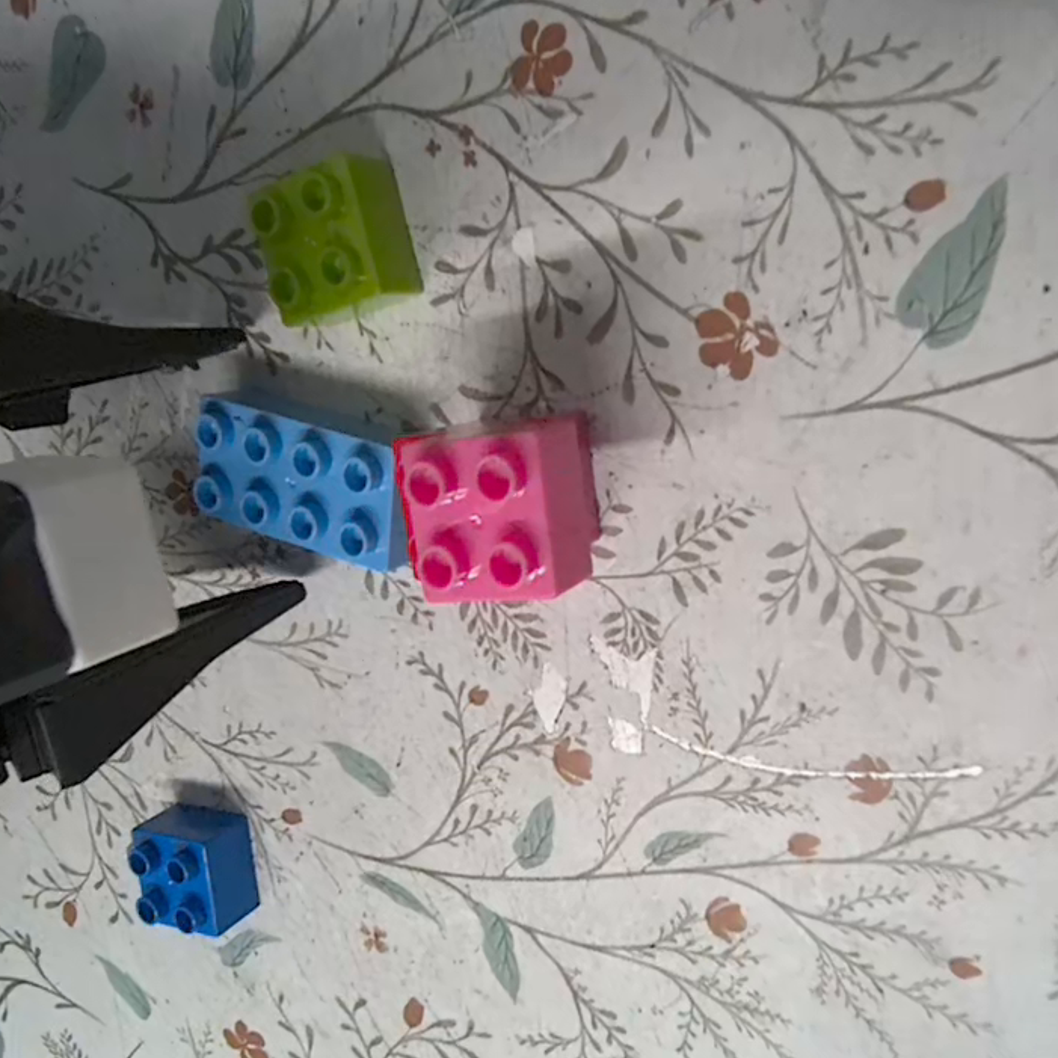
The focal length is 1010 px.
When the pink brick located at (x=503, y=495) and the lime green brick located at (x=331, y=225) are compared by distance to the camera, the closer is the pink brick.
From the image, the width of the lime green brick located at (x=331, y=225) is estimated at 3.6 centimetres.
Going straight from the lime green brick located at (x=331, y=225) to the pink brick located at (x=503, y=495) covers 9.1 centimetres.
